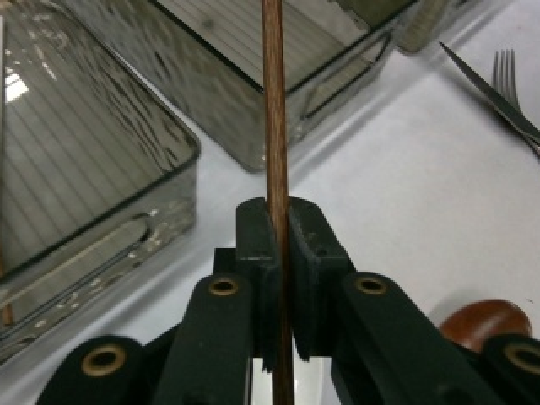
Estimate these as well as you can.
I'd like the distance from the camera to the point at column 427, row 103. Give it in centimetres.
Roughly 29.9 cm.

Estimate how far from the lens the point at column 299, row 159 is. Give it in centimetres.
Roughly 25.6 cm.

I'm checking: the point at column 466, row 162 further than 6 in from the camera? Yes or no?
Yes.

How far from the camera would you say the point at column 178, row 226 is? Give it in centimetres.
Roughly 20.1 cm.

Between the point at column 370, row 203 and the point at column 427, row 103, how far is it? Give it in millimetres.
Roughly 109 mm.

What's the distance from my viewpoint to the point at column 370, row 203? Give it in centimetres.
Roughly 25.0 cm.

